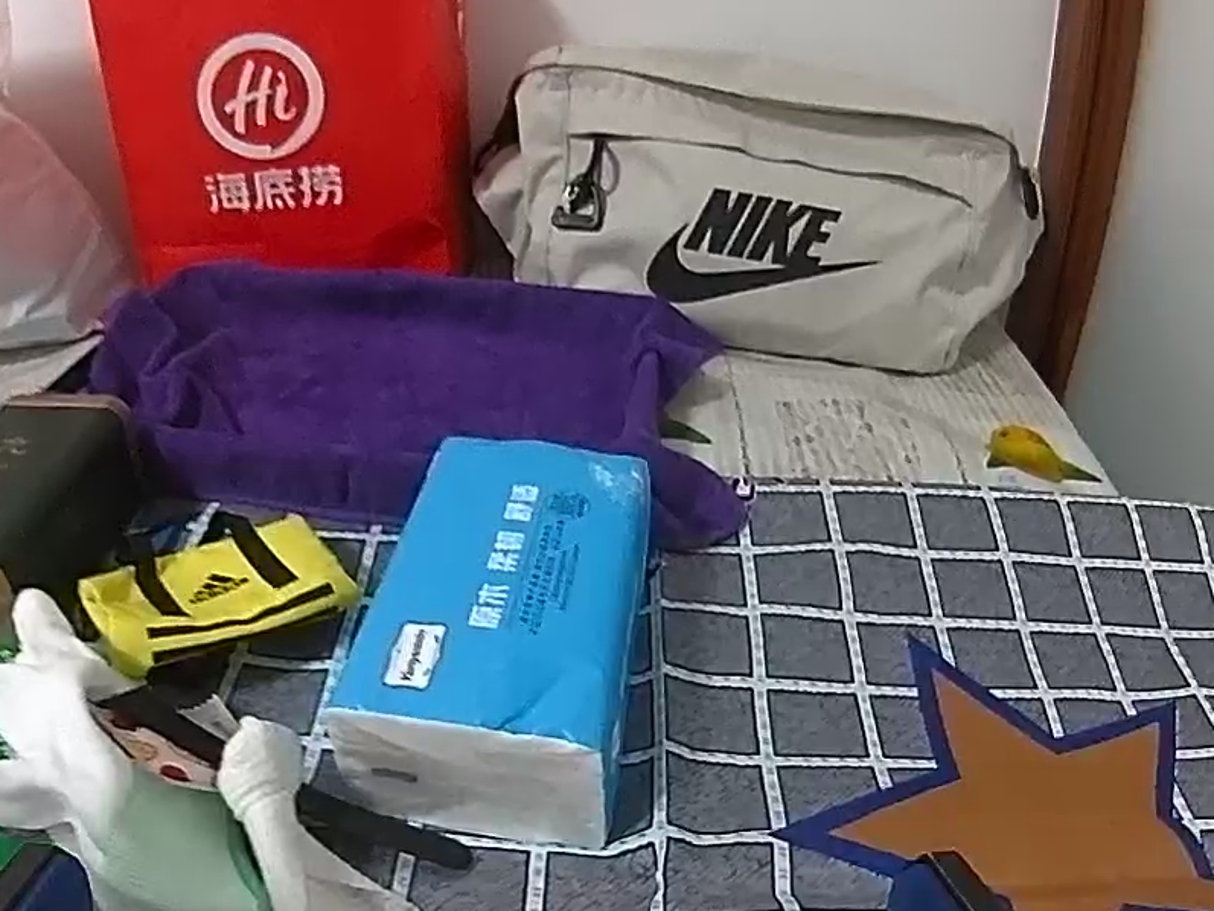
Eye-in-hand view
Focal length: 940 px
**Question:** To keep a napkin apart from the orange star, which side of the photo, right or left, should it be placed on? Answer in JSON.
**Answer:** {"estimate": "left"}

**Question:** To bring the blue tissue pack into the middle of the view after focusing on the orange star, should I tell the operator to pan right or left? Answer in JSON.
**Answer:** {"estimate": "left"}

